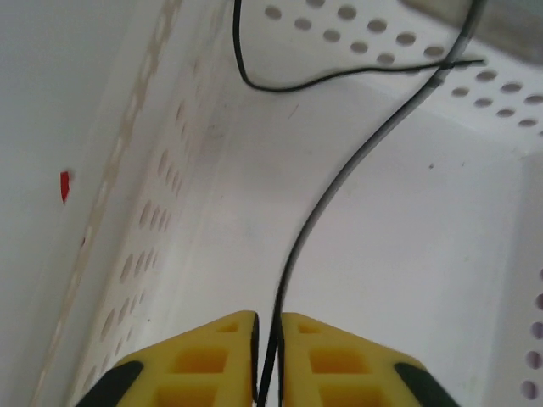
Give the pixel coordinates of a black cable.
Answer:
[339,178]

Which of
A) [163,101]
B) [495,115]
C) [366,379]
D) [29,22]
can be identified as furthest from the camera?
[495,115]

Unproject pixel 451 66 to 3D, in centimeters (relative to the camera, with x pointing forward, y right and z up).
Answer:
(15.5, 8.7, 6.6)

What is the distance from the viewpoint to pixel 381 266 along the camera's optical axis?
0.17 meters

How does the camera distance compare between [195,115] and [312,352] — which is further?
[195,115]

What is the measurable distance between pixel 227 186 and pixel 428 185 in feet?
0.36

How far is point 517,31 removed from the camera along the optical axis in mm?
132

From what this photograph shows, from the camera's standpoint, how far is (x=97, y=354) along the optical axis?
0.289 feet

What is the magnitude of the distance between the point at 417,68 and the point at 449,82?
0.02 m

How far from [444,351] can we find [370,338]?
0.147 ft

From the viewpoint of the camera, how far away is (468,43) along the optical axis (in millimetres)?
142

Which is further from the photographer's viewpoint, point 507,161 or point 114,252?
point 507,161

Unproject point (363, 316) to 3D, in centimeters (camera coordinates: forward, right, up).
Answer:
(17.1, 5.0, -5.7)

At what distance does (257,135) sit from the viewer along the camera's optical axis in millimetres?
166

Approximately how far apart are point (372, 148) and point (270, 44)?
75 millimetres

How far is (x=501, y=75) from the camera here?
15.4cm

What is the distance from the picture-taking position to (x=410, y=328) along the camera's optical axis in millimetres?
176

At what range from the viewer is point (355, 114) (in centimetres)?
17.7
